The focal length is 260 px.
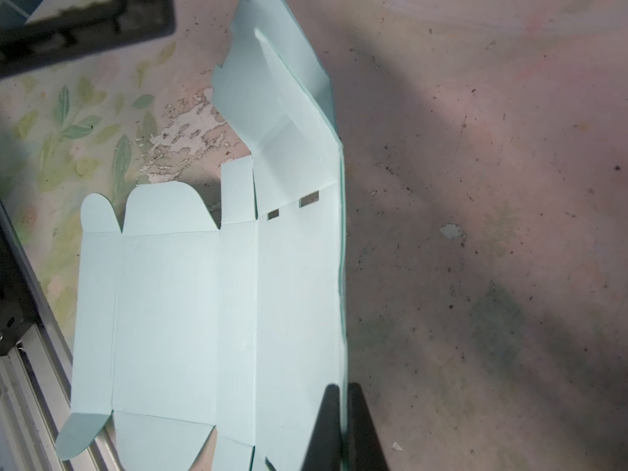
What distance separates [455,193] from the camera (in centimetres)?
18.1

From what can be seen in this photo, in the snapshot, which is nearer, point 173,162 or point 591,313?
point 591,313

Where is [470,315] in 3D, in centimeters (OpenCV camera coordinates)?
(10.3, 4.9, 16.3)

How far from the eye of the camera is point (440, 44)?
0.676 feet

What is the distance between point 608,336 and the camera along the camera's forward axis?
0.14 m

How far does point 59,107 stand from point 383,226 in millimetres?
397

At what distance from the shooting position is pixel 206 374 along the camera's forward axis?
19.8 cm

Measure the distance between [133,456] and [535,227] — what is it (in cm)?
33.7

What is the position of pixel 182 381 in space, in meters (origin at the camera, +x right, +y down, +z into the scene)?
(-0.097, 0.102, 0.206)

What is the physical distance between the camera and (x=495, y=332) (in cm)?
15.7

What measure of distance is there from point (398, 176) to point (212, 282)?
0.16 meters

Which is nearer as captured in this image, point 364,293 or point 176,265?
point 364,293

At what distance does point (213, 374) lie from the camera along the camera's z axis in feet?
0.64

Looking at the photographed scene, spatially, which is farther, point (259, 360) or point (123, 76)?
point (123, 76)

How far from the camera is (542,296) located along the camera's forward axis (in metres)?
0.15

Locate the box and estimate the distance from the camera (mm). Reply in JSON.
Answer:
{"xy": [185, 310], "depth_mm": 215}

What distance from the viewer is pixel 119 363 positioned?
0.747 feet

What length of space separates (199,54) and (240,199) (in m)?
0.18
